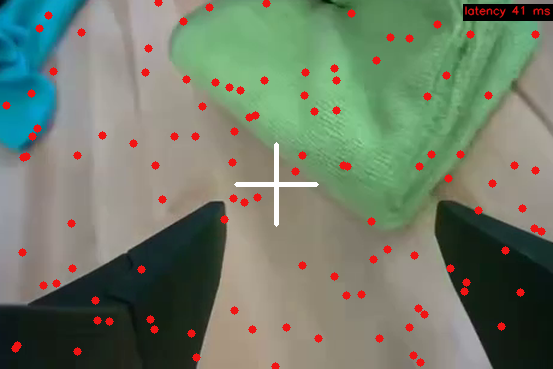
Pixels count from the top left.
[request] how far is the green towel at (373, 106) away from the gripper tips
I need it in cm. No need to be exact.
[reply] roughly 6 cm
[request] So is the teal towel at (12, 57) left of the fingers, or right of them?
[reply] left
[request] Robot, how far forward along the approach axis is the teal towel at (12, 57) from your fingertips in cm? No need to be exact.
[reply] roughly 26 cm
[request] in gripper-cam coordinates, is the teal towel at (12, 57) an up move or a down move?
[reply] up
